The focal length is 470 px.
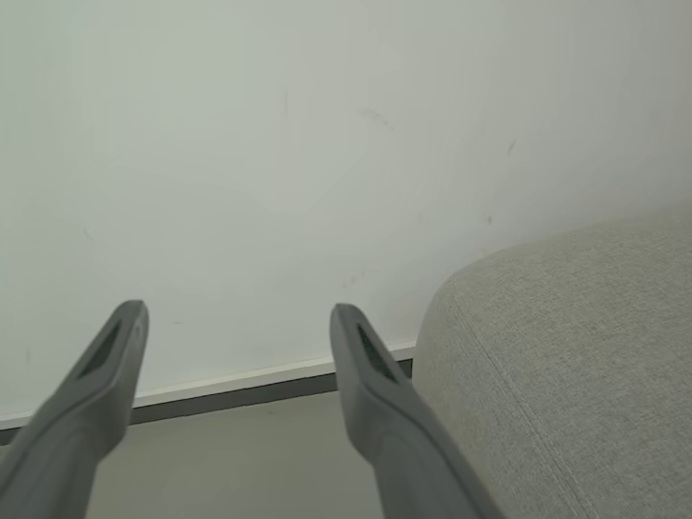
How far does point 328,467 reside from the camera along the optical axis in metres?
0.673

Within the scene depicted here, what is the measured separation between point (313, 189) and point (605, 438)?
456 mm

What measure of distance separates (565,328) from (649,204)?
0.470 metres

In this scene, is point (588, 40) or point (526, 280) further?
point (588, 40)

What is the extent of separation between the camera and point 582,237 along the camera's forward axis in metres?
0.443

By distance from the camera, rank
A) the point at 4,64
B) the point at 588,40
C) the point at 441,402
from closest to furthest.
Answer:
1. the point at 441,402
2. the point at 4,64
3. the point at 588,40

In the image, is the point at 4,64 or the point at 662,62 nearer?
the point at 4,64

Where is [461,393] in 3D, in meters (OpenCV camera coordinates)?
(0.085, 0.103, 0.374)

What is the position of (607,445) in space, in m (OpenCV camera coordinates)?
(0.137, 0.100, 0.272)

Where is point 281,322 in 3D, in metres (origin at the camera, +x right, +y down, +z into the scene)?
(-0.106, 0.101, 0.733)

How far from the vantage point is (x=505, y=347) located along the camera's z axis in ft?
1.188

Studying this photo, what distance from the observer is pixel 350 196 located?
0.657 meters

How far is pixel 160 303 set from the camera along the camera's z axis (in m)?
0.684

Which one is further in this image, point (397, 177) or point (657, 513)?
point (397, 177)

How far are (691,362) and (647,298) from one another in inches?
2.41

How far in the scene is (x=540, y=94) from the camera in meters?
0.635

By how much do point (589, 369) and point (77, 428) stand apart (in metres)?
0.313

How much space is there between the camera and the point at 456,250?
0.717 meters

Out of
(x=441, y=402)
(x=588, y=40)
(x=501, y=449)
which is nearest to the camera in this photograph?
(x=501, y=449)

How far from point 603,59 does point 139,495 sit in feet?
2.843

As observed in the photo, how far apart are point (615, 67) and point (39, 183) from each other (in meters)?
0.750

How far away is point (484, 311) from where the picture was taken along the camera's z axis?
1.315 feet

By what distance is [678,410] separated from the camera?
0.271 metres
